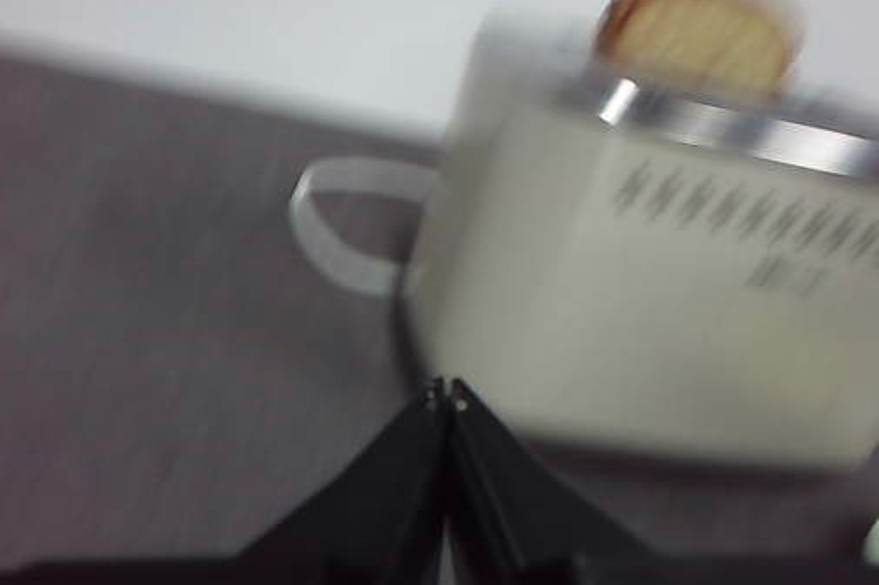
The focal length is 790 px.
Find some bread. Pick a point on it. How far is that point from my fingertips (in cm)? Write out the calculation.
Where the fingertips would meet: pixel (444, 405), depth ~ 13.3 cm
Bread: pixel (708, 34), depth ~ 38.3 cm
Ahead = object depth - fingertip depth = 38.3 - 13.3 = 25.0 cm
Right of the fingertips ~ 12.7 cm
Down from the fingertips ~ -12.9 cm
Total distance = sqrt(ahead**2 + right**2 + down**2) = sqrt(25.0**2 + 12.7**2 + (-12.9)**2) = 30.9 cm
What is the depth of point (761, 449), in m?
0.382
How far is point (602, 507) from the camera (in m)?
0.349
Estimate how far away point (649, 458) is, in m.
0.390
